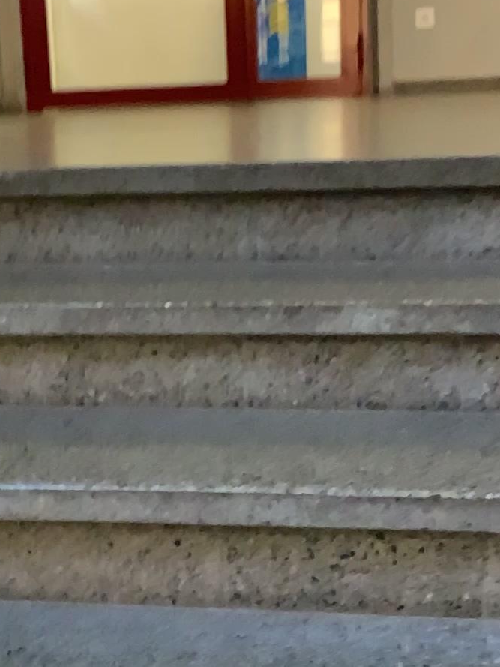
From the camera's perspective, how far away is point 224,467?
5.08 feet

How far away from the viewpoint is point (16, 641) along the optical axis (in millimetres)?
1425

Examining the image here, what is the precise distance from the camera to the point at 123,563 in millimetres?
1519

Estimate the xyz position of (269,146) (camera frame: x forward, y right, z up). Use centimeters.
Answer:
(259, 4, 40)

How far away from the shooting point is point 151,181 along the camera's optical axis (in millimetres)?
2106

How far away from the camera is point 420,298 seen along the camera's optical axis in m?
1.68

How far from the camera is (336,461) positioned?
155cm

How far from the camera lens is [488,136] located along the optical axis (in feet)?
7.46

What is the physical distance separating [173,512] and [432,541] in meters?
0.31

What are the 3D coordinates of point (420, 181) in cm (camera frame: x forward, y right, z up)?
(200, 28, 25)

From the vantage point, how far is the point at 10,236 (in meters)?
1.99

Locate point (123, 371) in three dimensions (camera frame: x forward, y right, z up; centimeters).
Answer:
(179, -19, -6)

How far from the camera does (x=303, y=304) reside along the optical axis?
5.58 ft
